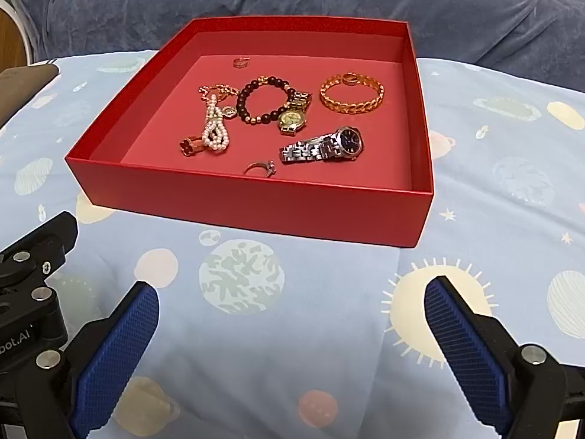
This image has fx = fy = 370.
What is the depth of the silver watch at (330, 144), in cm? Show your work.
Physical size: about 6.0 cm
Edge pixels: (284, 147), (363, 143)
Size in the image = sqrt((363 - 284)^2 + (147 - 143)^2) = 79 px
Depth = focal length * physical size / size in the image = 370 * 6.0 / 79 = 28.1 cm
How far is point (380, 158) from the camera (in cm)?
26.9
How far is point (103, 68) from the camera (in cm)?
42.2
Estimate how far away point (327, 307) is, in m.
0.19
